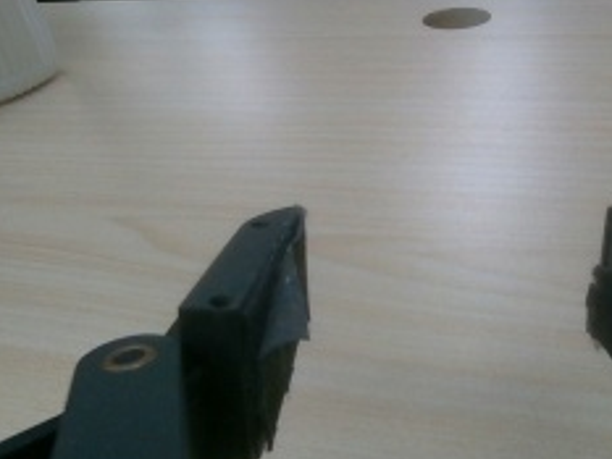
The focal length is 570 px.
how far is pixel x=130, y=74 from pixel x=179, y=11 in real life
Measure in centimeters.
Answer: Roughly 14.8 centimeters
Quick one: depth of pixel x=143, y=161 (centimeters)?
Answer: Roughly 31.0 centimeters
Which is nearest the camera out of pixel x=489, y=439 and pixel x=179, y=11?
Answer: Pixel x=489, y=439
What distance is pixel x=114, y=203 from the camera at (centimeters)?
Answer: Roughly 28.1 centimeters
